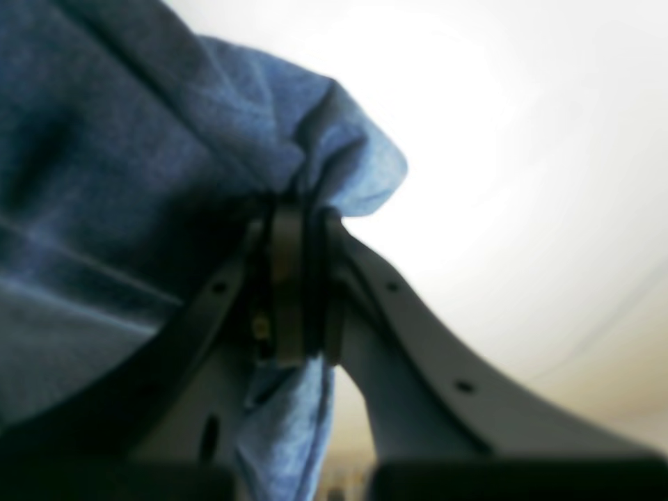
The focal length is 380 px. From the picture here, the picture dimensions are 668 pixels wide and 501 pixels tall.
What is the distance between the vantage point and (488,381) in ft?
0.201

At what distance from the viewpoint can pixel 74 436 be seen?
46 mm

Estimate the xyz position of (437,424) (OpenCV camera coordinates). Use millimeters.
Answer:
(15, 26, 57)

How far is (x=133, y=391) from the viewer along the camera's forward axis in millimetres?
55

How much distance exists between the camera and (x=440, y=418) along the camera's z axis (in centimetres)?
5.6

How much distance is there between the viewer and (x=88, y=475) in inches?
1.41

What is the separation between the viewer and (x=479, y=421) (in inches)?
2.07

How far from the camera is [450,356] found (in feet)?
0.216

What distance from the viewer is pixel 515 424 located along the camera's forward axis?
5.3 cm

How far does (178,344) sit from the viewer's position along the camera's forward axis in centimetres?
6.6
